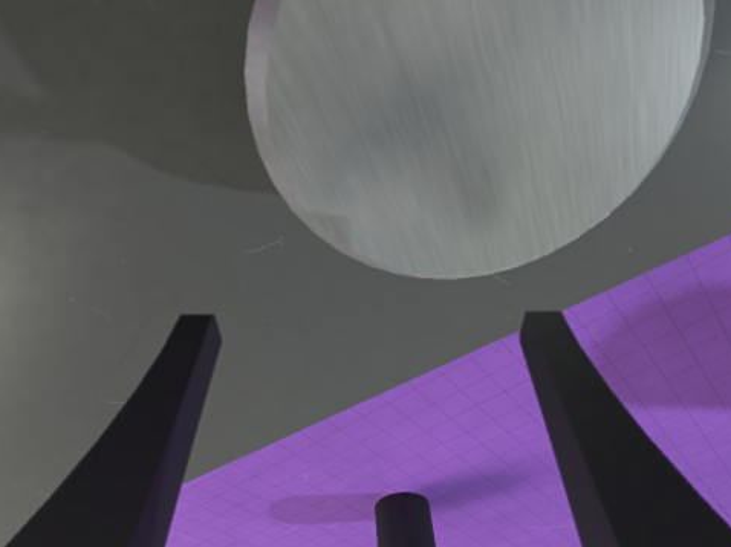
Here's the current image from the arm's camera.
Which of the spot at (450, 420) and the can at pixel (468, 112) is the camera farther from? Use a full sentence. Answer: Of the two, the spot at (450, 420) and the can at pixel (468, 112), the farther is the spot at (450, 420).
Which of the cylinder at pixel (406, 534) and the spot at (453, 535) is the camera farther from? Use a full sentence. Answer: Of the two, the cylinder at pixel (406, 534) and the spot at (453, 535), the farther is the spot at (453, 535).
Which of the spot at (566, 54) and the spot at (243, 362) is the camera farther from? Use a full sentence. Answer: Of the two, the spot at (566, 54) and the spot at (243, 362), the farther is the spot at (243, 362).
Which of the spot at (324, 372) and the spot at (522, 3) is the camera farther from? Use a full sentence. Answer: Of the two, the spot at (324, 372) and the spot at (522, 3), the farther is the spot at (324, 372).
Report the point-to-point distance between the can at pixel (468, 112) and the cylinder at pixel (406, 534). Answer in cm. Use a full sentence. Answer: The direct distance between the can at pixel (468, 112) and the cylinder at pixel (406, 534) works out to 20.0cm.
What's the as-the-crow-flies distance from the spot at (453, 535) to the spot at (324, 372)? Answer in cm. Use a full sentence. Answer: A straight line from the spot at (453, 535) to the spot at (324, 372) would be 15.3cm long.
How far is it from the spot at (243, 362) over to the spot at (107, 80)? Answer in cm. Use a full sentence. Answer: The Euclidean distance from the spot at (243, 362) to the spot at (107, 80) measures 10.1cm.
